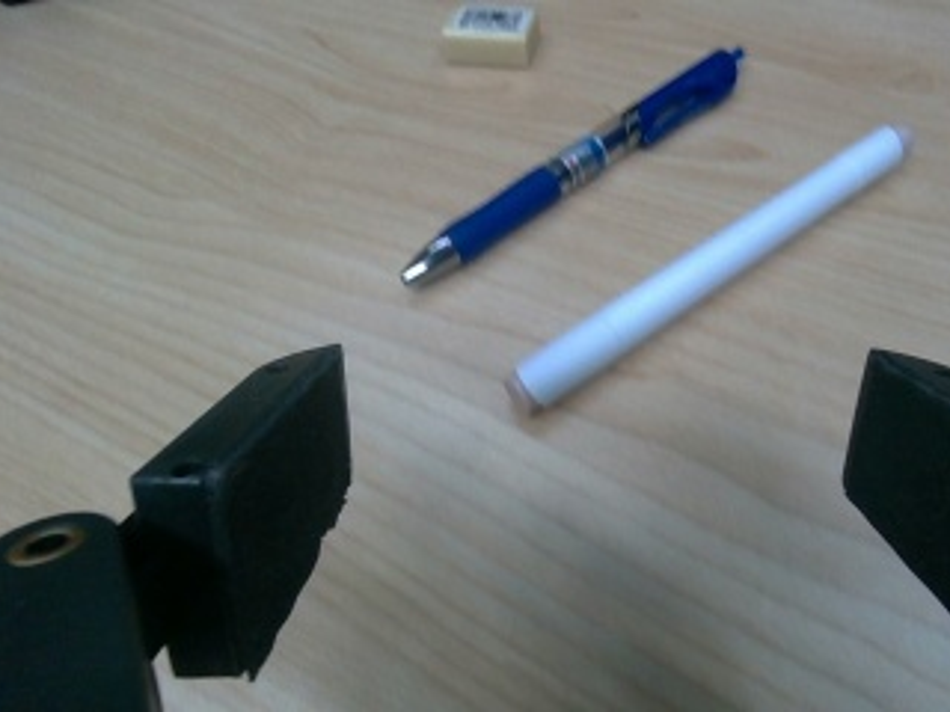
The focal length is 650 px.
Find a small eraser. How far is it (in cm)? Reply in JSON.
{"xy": [488, 31], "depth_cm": 23.3}
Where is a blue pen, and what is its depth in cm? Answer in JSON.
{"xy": [693, 93], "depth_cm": 21.3}
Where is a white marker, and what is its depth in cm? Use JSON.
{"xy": [657, 301], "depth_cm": 16.2}
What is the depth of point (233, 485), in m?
0.064
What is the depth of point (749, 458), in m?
0.148
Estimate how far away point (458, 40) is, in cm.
23.5
